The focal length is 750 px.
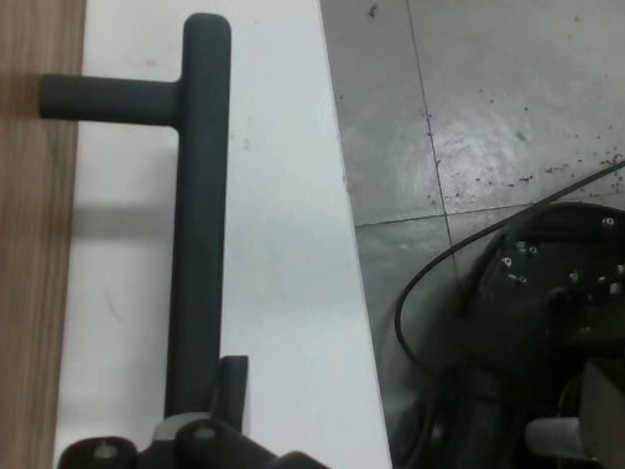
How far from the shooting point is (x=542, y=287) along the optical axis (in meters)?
0.726

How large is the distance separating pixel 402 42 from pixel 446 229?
9.26 inches

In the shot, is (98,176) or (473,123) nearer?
(98,176)

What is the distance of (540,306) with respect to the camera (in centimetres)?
72.8

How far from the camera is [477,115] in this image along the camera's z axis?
910 mm

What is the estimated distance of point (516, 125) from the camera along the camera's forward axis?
2.989 ft

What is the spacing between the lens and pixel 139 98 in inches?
8.52

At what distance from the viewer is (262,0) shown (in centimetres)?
30.9

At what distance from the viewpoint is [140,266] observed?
28.4cm

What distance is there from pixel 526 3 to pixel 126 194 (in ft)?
2.572

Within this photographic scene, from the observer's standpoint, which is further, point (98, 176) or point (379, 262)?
point (379, 262)

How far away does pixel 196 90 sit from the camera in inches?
8.42

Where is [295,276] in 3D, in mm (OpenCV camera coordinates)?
(-7, 16, 288)

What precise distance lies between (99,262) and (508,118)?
28.33 inches

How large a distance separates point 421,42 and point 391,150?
0.141 metres

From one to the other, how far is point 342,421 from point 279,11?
0.166 metres

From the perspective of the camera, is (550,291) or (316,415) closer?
(316,415)

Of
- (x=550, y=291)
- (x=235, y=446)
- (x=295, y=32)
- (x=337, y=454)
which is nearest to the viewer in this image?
(x=235, y=446)

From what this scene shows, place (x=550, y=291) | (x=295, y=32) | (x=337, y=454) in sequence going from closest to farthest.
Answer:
(x=337, y=454) < (x=295, y=32) < (x=550, y=291)

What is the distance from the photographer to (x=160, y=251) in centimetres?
28.6

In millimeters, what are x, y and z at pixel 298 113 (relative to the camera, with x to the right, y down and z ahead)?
(-5, -49, 301)

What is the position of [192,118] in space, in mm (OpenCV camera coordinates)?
(-34, -33, 212)

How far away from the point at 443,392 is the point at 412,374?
0.301 ft
